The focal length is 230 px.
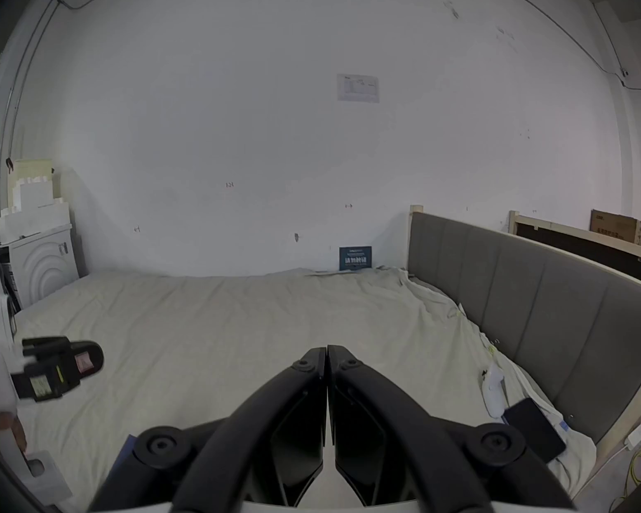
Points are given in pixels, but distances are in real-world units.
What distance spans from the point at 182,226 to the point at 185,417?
41.31 inches

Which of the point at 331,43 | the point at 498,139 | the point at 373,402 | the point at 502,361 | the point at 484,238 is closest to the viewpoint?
the point at 373,402

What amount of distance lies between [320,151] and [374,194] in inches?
13.88

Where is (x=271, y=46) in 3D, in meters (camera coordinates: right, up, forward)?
(-0.280, 1.121, 0.909)

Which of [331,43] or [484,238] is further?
[331,43]

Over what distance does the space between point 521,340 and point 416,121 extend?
1.161m

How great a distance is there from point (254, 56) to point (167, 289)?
4.169ft

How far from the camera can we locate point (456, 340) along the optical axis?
21.45 inches

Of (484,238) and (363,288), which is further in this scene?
(363,288)

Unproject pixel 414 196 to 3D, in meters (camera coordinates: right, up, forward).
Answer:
(0.512, 0.329, 1.188)

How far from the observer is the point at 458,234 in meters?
0.712

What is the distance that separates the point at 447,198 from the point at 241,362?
1.294m

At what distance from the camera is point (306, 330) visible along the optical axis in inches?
26.65

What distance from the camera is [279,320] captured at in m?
0.738

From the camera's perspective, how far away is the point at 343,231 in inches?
48.00

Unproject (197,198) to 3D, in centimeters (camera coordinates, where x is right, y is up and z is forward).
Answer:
(-65.8, 30.4, 111.8)

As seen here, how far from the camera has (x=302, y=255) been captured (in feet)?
4.062

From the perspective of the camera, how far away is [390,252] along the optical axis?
4.148 feet

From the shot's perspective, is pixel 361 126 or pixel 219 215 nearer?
pixel 361 126

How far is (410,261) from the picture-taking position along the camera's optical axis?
1.107 m

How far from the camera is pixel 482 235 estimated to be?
58.2 centimetres

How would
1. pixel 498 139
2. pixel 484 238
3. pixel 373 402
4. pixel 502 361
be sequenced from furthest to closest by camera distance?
pixel 498 139
pixel 484 238
pixel 502 361
pixel 373 402

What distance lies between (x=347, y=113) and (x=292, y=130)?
298 mm
